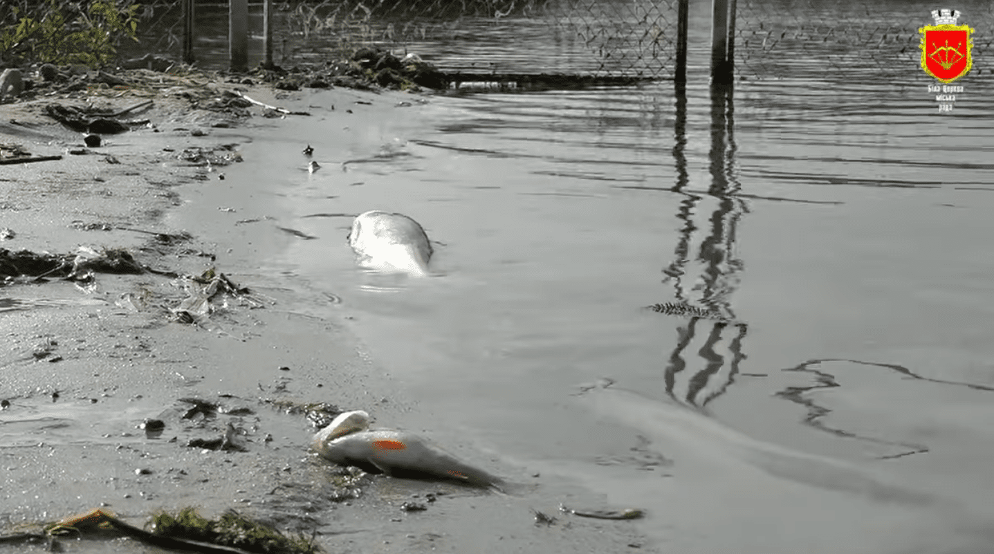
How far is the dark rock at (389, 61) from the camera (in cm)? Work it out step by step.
Edge pixels: (373, 66), (403, 65)
Physical size ≈ 36.0 cm
Apparent size = √((403 - 373)² + (66 - 65)²) = 30 px
Focal length ≈ 1180 px
Depth = focal length × physical size / apparent size = 1180 × 36.0 / 30 = 1416.0 cm
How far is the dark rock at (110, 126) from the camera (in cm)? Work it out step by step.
Edge pixels: (86, 126), (128, 126)
Physical size ≈ 33.2 cm
Apparent size = 128 - 86 = 42 px
Depth = focal length × physical size / apparent size = 1180 × 33.2 / 42 = 932.8 cm
